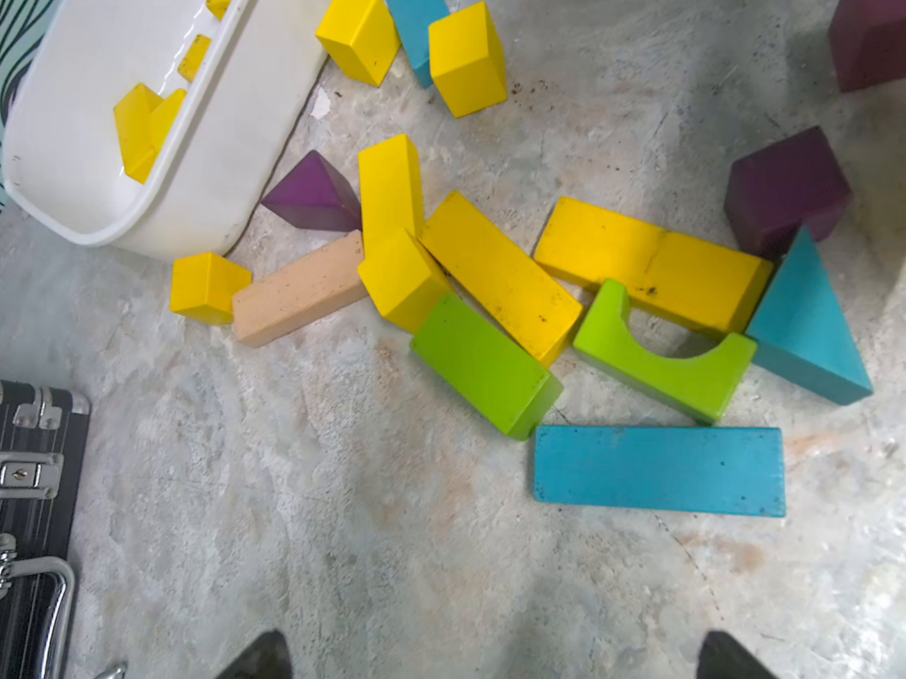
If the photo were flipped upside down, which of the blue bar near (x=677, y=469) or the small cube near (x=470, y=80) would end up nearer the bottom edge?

the small cube

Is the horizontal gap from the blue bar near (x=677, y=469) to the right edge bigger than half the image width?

no

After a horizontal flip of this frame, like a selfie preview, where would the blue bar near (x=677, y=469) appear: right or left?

left

